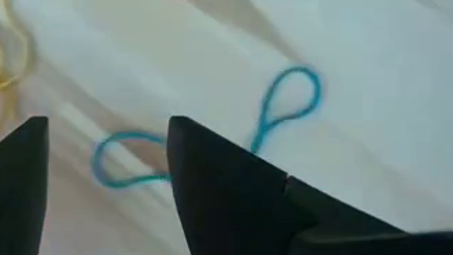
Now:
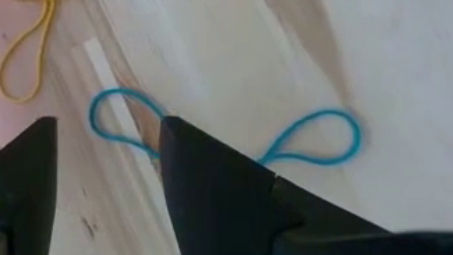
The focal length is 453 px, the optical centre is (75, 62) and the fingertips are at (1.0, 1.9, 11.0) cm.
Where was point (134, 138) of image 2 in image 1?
[146, 173]
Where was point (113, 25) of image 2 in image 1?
[78, 82]
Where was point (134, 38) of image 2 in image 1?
[105, 85]
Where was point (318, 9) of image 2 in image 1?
out of view
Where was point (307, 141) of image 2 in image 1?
[283, 102]
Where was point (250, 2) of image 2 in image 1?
[183, 11]
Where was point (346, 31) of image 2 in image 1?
[266, 4]
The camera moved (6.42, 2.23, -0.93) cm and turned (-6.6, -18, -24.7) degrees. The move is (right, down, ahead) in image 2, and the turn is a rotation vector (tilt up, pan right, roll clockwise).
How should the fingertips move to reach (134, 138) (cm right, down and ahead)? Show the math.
Match in image 1: (146, 173)
Lens distortion: small
Without the rotation = (146, 173) rotated by (6.6, 18, 24.7) degrees = (248, 179)
Parallax in x = 248 - 134 = 114 px
Pixels from centre = 248 - 75 = 173 px
Depth = (focal length × move right - pixels from centre × move ahead) / parallax = (453 × 6.42 - 173 × (-0.93)) / 114 = (2908.26 - (-160.89)) / 114 = 3069.15 / 114 = 26.9 cm
Right of the camera = (x - centre x) × depth / focal length = (134 - 75) × 26.9 / 453 = 3.5 cm
Down from the camera = (y - centre y) × depth / focal length = (138 - 62) × 26.9 / 453 = 4.5 cm
Offset = (right, down, depth) - fingertips = (3.5, 4.5, 26.9) - (1.0, 1.9, 11.0) = (2.5, 2.6, 15.9) cm
If I closed now, would that point be between the fingertips? no
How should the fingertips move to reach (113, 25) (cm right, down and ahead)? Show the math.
Match in image 1: (78, 82)
Lens distortion: small
Without the rotation = (78, 82) rotated by (6.6, 18, 24.7) degrees = (223, 62)
Parallax in x = 223 - 113 = 110 px
Pixels from centre = 223 - 75 = 148 px
Depth = (focal length × move right - pixels from centre × move ahead) / parallax = (453 × 6.42 - 148 × (-0.93)) / 110 = (2908.26 - (-137.64)) / 110 = 3045.9 / 110 = 27.7 cm
Right of the camera = (x - centre x) × depth / focal length = (113 - 75) × 27.7 / 453 = 2.3 cm
Down from the camera = (y - centre y) × depth / focal length = (25 - 62) × 27.7 / 453 = -2.3 cm
Offset = (right, down, depth) - fingertips = (2.3, -2.3, 27.7) - (1.0, 1.9, 11.0) = (1.3, -4.2, 16.7) cm
If I closed now, would that point be between the fingertips? no
